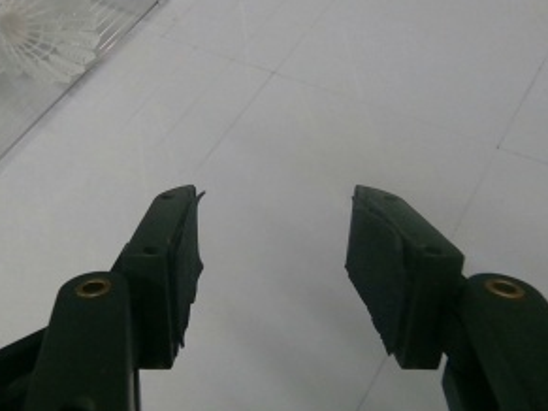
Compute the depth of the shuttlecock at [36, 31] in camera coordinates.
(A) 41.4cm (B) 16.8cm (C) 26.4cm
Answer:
(C) 26.4cm
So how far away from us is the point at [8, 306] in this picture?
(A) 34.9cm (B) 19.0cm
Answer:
(B) 19.0cm
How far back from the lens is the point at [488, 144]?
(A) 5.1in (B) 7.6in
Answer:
(B) 7.6in
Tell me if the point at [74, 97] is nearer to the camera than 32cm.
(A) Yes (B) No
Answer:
(A) Yes
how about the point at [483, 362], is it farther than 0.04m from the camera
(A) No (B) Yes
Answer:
(B) Yes
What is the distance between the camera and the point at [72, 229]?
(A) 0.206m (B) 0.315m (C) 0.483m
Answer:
(A) 0.206m
